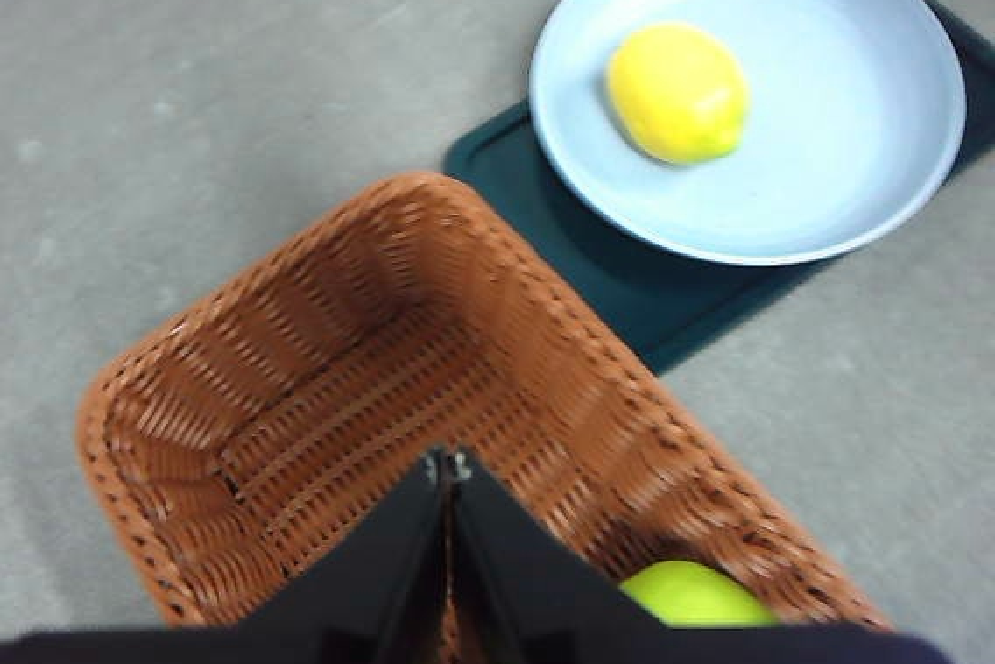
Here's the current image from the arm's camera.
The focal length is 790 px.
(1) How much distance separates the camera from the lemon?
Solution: 37.7 centimeters
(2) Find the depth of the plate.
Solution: 40.9 centimeters
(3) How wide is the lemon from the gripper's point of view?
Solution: 6.9 centimeters
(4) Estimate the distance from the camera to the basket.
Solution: 38.0 centimeters
